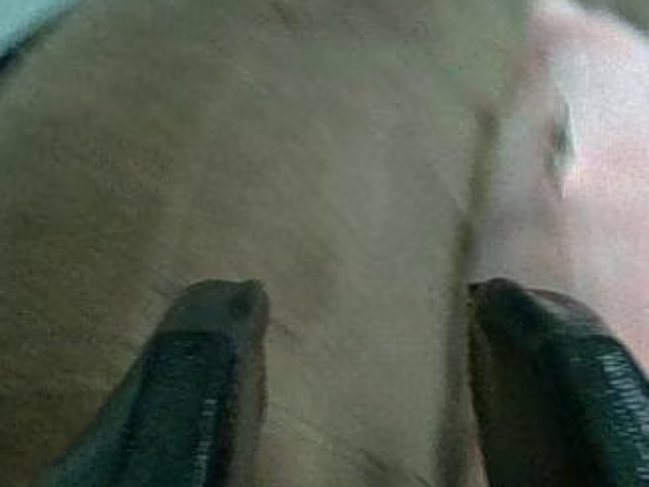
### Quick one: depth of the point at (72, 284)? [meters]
0.252 meters

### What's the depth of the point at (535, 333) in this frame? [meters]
0.080 meters

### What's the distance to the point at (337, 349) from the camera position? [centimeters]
26.3 centimeters

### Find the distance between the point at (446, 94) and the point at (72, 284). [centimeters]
17.3 centimeters

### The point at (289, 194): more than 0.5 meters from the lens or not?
Nope

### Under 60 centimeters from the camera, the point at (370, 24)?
Yep

